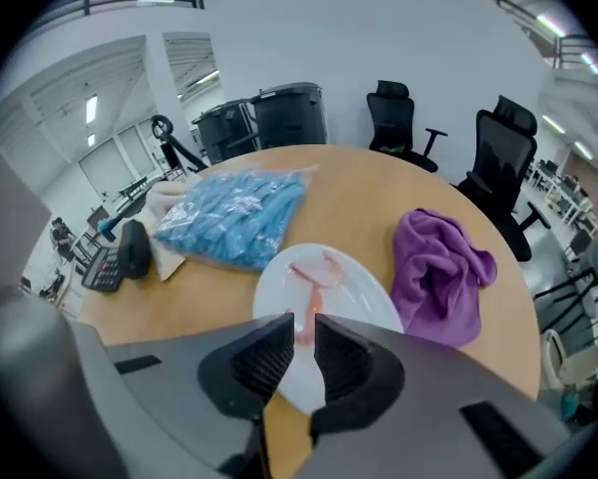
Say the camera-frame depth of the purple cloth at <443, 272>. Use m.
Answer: 0.117m
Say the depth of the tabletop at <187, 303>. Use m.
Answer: 0.169m
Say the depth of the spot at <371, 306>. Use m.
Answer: 0.134m
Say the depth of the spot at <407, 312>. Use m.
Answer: 0.122m
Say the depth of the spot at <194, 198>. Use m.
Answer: 0.255m
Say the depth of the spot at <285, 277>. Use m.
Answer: 0.167m
